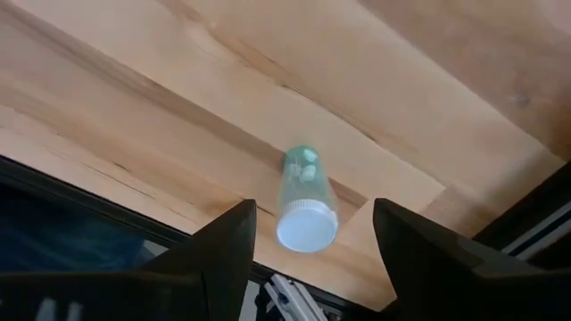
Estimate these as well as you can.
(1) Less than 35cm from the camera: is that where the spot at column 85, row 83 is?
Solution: Yes
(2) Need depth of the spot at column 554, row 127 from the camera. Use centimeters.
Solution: 15.2
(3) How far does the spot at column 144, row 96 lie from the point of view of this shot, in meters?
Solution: 0.155
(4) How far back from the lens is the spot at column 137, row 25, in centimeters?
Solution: 13.8
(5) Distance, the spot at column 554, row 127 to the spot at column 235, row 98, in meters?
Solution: 0.170
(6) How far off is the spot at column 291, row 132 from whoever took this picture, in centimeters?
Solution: 16.0
